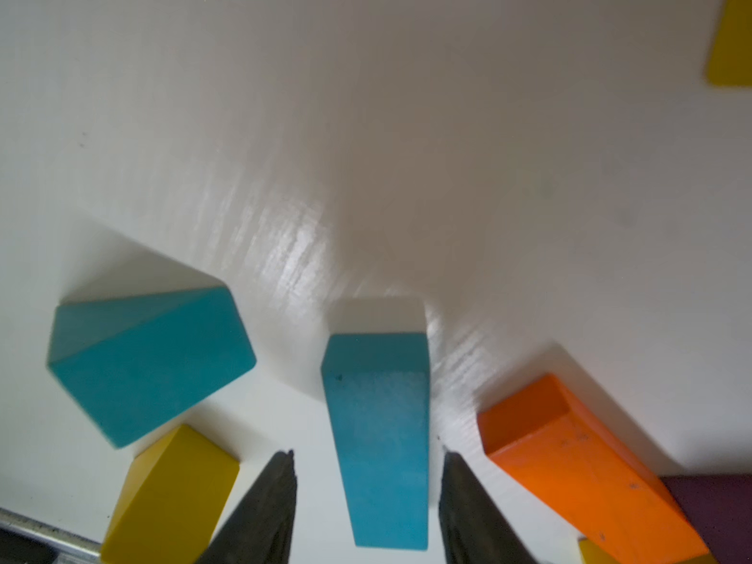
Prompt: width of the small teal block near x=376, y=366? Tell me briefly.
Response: About 2.7 cm, judging by the image.

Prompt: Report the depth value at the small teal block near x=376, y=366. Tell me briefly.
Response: 8.3 cm, roughly.

